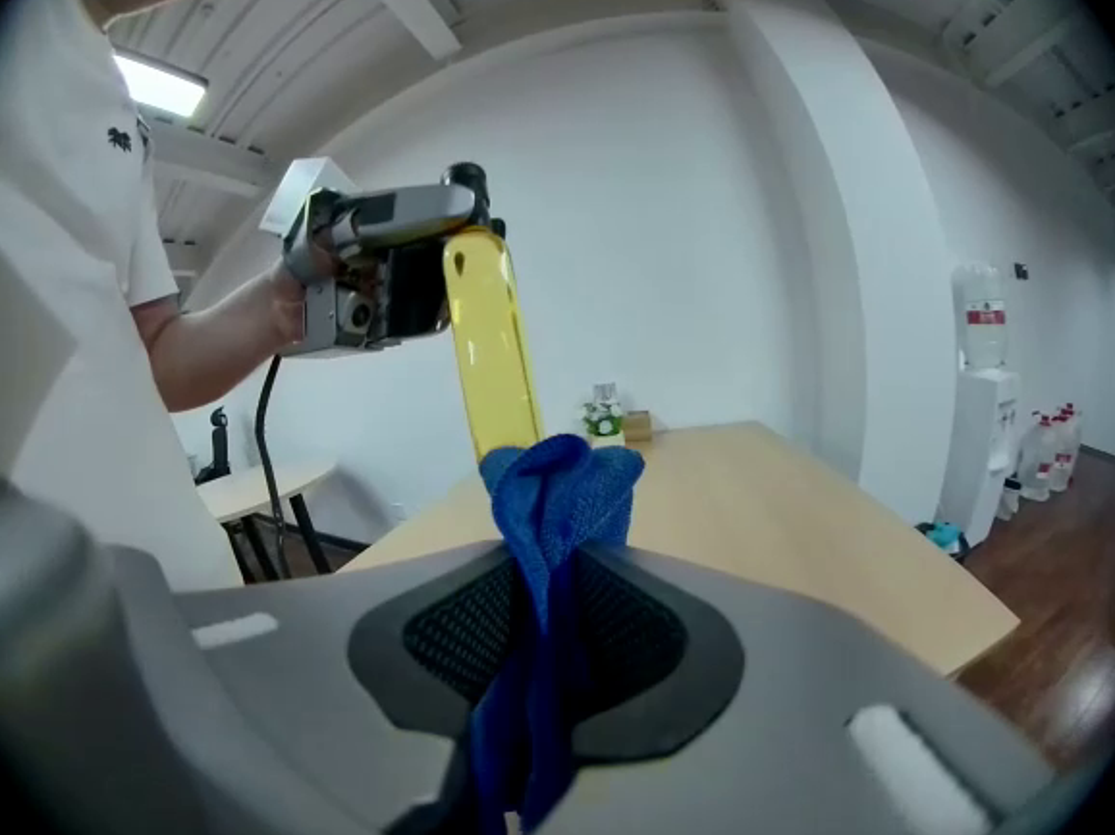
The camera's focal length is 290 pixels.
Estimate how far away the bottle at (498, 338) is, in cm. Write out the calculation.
True size ≈ 3.7 cm
Edges: (457, 346), (523, 334)
Size in the image = √((523 − 457)² + (346 − 334)²) = 67 px
Distance = focal length × true size / size in the image = 290 × 3.7 / 67 = 16.0 cm
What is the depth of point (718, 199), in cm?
85.3
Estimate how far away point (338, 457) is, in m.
1.530
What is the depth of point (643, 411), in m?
1.012
